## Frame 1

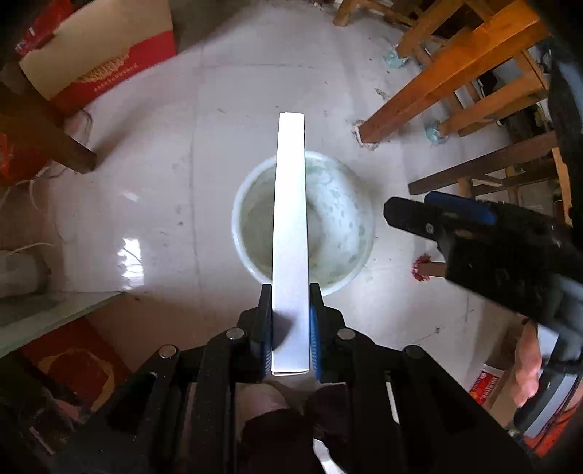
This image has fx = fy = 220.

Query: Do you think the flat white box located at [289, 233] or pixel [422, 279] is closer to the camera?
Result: the flat white box located at [289, 233]
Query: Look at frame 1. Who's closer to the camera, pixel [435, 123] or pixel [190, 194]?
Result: pixel [190, 194]
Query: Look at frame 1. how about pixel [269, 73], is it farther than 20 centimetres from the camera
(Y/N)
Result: Y
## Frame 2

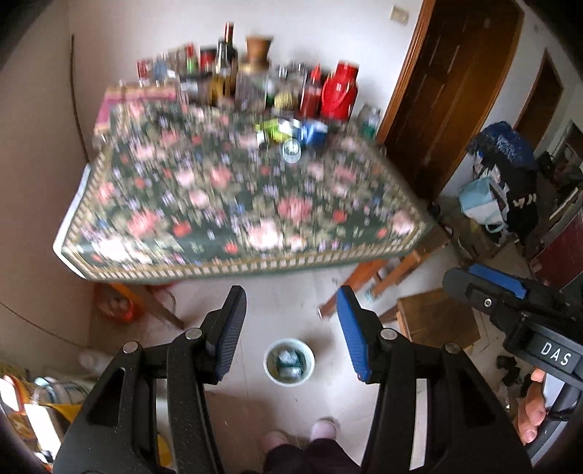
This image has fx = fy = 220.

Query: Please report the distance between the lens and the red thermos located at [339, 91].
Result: about 54.2 centimetres
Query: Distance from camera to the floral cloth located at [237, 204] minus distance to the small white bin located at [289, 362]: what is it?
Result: about -39.9 centimetres
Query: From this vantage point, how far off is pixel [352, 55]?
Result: about 70.5 centimetres
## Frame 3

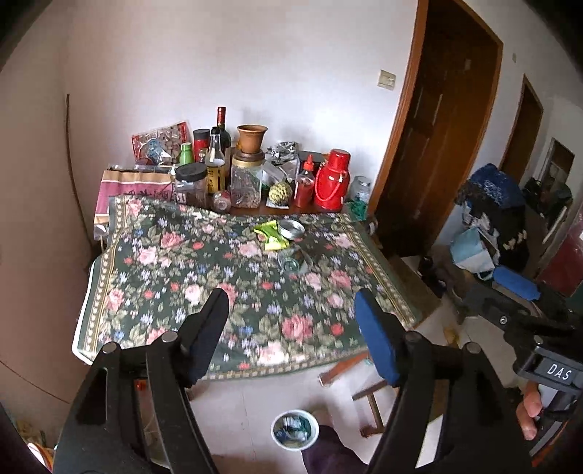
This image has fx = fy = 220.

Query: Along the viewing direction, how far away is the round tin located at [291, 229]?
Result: about 60.3 centimetres
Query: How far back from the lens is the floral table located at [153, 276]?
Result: about 42.3 centimetres
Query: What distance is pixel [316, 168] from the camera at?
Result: about 68.1 centimetres
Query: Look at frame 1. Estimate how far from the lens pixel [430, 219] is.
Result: about 9.4 centimetres
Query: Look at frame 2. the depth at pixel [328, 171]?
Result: about 45.0 centimetres
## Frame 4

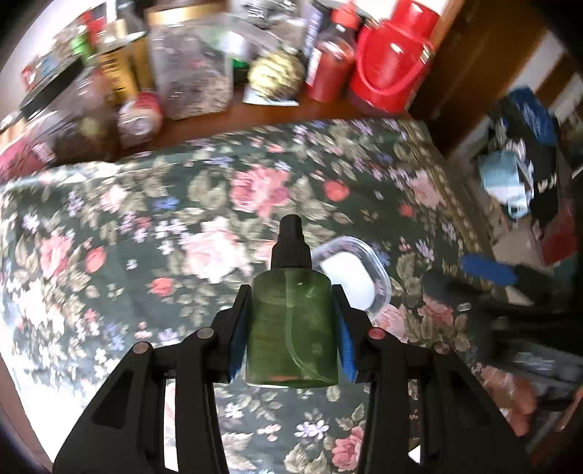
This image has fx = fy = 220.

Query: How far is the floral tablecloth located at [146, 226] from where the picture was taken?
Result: about 17.4 centimetres
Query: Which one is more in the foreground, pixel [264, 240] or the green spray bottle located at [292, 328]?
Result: the green spray bottle located at [292, 328]
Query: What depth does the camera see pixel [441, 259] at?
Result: about 20.9 centimetres
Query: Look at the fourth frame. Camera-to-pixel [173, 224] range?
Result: about 17.9 centimetres
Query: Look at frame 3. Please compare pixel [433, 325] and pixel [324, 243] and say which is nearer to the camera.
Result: pixel [324, 243]
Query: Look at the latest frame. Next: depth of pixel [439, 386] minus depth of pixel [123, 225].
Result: about -12.4 centimetres
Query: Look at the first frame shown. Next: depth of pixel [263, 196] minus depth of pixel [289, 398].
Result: about -7.1 centimetres
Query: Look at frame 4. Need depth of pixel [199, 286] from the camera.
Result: about 16.5 centimetres
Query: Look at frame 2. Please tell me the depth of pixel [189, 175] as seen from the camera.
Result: about 38.9 centimetres
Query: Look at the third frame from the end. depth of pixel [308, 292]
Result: about 105.8 centimetres
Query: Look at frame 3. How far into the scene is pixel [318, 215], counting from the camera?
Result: about 67.5 centimetres
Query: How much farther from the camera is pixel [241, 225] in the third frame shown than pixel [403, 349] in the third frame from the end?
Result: 53.3 centimetres
